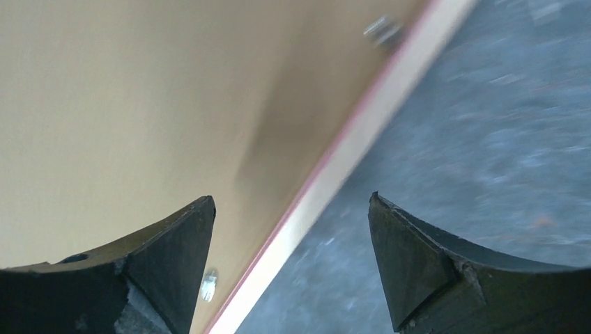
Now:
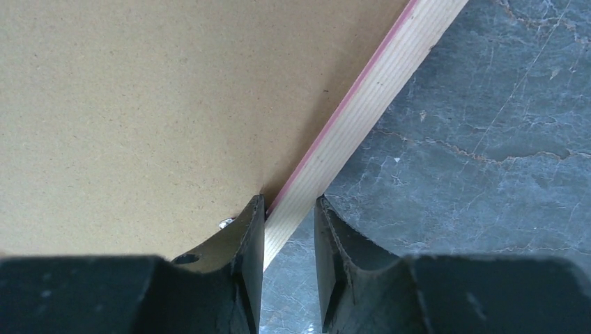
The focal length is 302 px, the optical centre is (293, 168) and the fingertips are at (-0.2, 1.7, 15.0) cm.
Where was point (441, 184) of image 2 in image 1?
[363, 256]
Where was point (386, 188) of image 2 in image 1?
[322, 262]
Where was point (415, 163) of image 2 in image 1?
[344, 242]
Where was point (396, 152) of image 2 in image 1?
[329, 235]
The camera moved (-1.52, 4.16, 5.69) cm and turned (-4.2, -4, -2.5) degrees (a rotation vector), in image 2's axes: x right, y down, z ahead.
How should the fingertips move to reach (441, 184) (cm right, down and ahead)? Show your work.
In image 1: (363, 256)
Lens distortion: small
With the camera's turn undone = (363, 256) rotated by (4.2, 4, 2.5) degrees = (381, 237)
Shift in x = 381 − 441 = -60 px
Pixels from centre = 381 − 293 = 88 px
Depth = (focal length × move right − pixels from centre × move ahead) ÷ shift = (302 × (-1.52) − 88 × 5.69) ÷ (-60) = (-459.04 − 500.72) ÷ (-60) = -959.76 ÷ (-60) = 16.0 cm
Right of the camera = (x − centre x) × depth ÷ focal length = (441 − 293) × 16.0 ÷ 302 = 7.8 cm
Down from the camera = (y − centre y) × depth ÷ focal length = (184 − 168) × 16.0 ÷ 302 = 0.8 cm
From the fingertips = (right, down, depth) − fingertips = (7.8, 0.8, 16.0) − (-0.2, 1.7, 15.0) = (8.0, -0.9, 1.0) cm
Would closing now pinch that exact spot? no
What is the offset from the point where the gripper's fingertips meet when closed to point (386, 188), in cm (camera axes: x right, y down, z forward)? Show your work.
In image 1: (322, 262)
Lens distortion: small
With the camera's turn undone = (322, 262) rotated by (4.2, 4, 2.5) degrees = (339, 241)
Shift in y = 241 − 188 = 53 px
Pixels from centre = 241 − 168 = 73 px
Depth = (focal length × move down − pixels from centre × move ahead) ÷ shift = (302 × 4.16 − 73 × 5.69) ÷ 53 = (1256.32 − 415.37) ÷ 53 = 840.95 ÷ 53 = 15.9 cm
Right of the camera = (x − centre x) × depth ÷ focal length = (386 − 293) × 15.9 ÷ 302 = 4.9 cm
Down from the camera = (y − centre y) × depth ÷ focal length = (188 − 168) × 15.9 ÷ 302 = 1.1 cm
From the fingertips = (right, down, depth) − fingertips = (4.9, 1.1, 15.9) − (-0.2, 1.7, 15.0) = (5.1, -0.6, 0.9) cm
Would closing now pinch that exact spot? no
